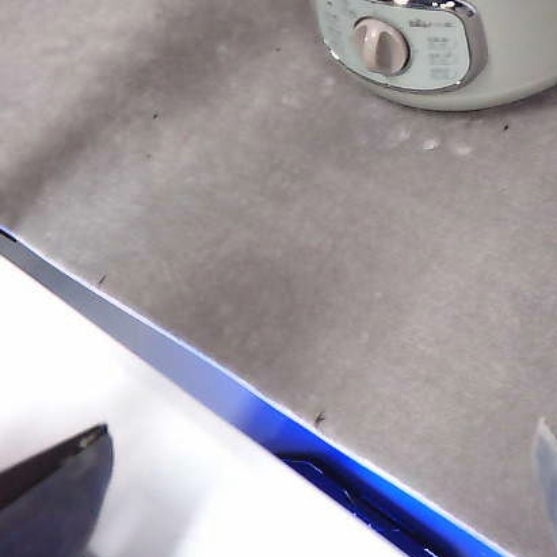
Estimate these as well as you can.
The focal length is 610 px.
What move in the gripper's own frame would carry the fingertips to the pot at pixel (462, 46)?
7.7cm to the right, 9.4cm up, 28.6cm forward

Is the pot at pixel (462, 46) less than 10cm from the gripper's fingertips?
Nope

